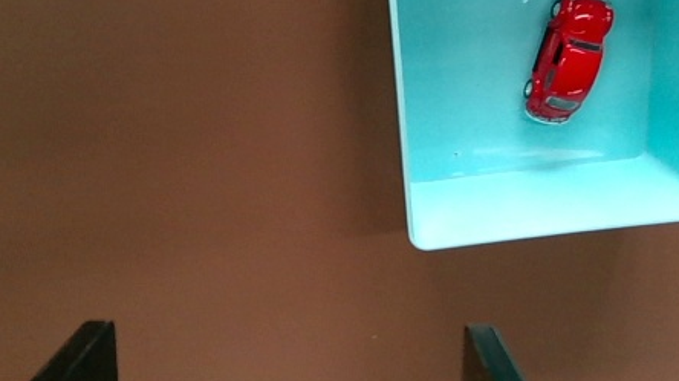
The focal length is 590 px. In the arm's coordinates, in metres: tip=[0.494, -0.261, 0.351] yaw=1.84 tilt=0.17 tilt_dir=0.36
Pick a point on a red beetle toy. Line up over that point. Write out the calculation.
Red beetle toy: at (569, 57)
Spot straight below the gripper: (309, 75)
Offset right in the picture ≈ 0.205 m
Offset up in the picture ≈ 0.019 m
Picture right, in the arm's axes = (cos(yaw), sin(yaw)) = (cos(1.84), sin(1.84)) = (-0.266, 0.964)
Picture up, in the arm's axes = (-sin(yaw), cos(yaw)) = (-0.964, -0.266)
Move = offset right × picture right + offset up × picture up = 0.205 × (-0.266, 0.964) + 0.019 × (-0.964, -0.266) = (-0.073, 0.193) m
New position = tip + move = (0.494, -0.261) + (-0.073, 0.193) = (0.421, -0.068) m
Distance to move = √((-0.073)² + 0.193²) = 0.206 m
Lined up to begin with (within 0.02 m)? 0.206 ≥ 0.02, so no
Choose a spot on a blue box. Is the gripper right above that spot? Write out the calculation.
Blue box: at (529, 204)
Spot straight below the gripper: (309, 75)
Offset right in the picture ≈ 0.176 m
Offset up in the picture ≈ -0.097 m
Picture right, in the arm's axes = (cos(yaw), sin(yaw)) = (cos(1.84), sin(1.84)) = (-0.266, 0.964)
Picture up, in the arm's axes = (-sin(yaw), cos(yaw)) = (-0.964, -0.266)
Move = offset right × picture right + offset up × picture up = 0.176 × (-0.266, 0.964) + (-0.097) × (-0.964, -0.266) = (0.047, 0.195) m
New position = tip + move = (0.494, -0.261) + (0.047, 0.195) = (0.541, -0.066) m
Distance to move = √(0.047² + 0.195²) = 0.201 m
Lined up (within 0.02 m)? 0.201 ≥ 0.02, so no
